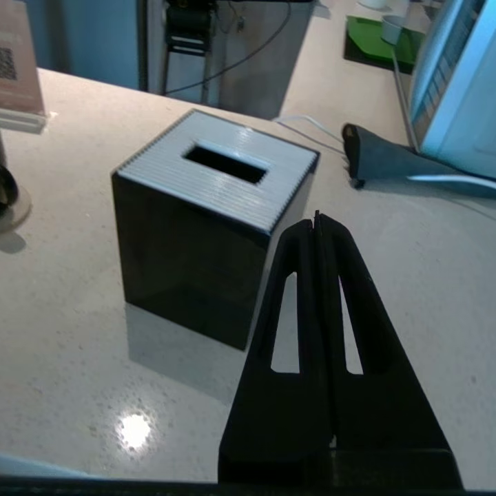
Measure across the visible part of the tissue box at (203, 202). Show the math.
Physical size ≈ 18.9 cm
Edge pixels: (159, 314), (236, 123)
Apparent size = sqrt((236 - 159)^2 + (314 - 123)^2) = 206 px
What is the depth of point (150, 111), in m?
0.687
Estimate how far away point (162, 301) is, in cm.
40.3
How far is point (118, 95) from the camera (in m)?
0.706
